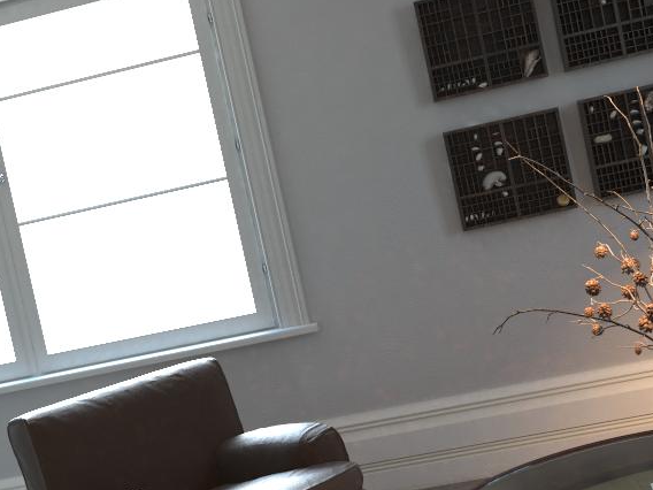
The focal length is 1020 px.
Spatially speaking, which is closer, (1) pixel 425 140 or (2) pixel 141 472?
(2) pixel 141 472

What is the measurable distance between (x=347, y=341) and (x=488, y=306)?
23.8 inches

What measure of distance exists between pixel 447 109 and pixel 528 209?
529mm

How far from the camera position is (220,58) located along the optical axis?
173 inches

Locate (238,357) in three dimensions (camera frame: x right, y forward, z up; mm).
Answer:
(-381, 4398, -485)

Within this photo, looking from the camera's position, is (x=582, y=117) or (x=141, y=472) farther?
(x=582, y=117)

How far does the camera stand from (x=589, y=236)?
4213 millimetres

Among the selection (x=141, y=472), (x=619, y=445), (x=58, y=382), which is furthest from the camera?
(x=58, y=382)

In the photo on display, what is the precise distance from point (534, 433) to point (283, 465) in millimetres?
1356

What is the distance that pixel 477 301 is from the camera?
4.28 metres

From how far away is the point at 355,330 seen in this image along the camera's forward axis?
4338mm

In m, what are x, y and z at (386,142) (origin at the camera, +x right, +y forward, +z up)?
(0.25, 4.28, 0.43)

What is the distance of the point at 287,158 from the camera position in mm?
4321

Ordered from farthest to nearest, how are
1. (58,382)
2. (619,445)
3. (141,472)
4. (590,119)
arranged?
1. (58,382)
2. (590,119)
3. (141,472)
4. (619,445)

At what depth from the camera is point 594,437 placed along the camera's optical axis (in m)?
4.22

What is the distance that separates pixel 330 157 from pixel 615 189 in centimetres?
116

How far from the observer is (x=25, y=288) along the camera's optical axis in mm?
4519

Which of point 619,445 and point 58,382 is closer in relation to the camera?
point 619,445

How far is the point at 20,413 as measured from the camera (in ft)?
14.8

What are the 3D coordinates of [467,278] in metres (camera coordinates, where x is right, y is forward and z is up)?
(0.59, 4.28, -0.14)

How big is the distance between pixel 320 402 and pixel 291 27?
1596 mm

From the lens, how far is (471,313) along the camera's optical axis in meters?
4.28

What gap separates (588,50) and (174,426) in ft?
7.18
